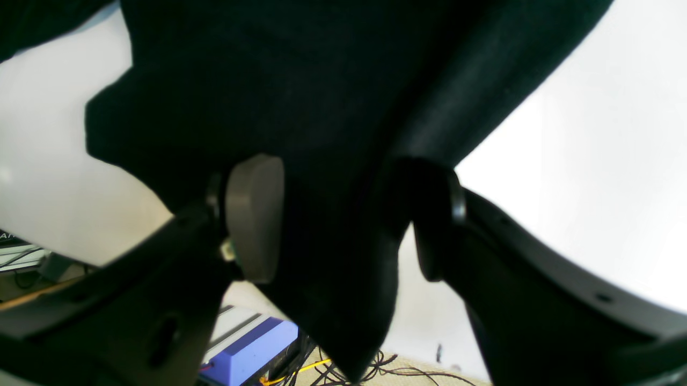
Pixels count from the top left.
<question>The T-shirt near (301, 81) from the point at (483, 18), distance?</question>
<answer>Roughly 0.083m</answer>
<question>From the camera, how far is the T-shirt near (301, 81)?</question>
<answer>Roughly 0.145m</answer>
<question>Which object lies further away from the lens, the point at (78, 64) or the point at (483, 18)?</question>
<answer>The point at (78, 64)</answer>
